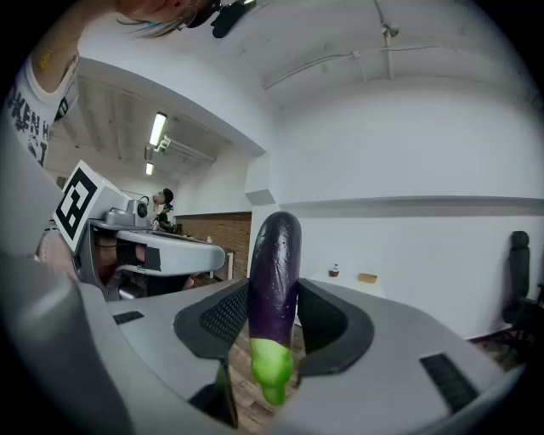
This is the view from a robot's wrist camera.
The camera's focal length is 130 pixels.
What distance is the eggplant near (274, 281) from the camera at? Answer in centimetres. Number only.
9.6
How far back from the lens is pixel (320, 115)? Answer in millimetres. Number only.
1390
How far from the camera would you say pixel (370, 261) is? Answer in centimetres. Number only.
102.5
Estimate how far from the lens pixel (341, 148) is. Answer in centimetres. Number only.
119.7
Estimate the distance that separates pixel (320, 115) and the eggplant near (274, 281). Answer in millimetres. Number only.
2005
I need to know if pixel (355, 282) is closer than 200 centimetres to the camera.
Yep.
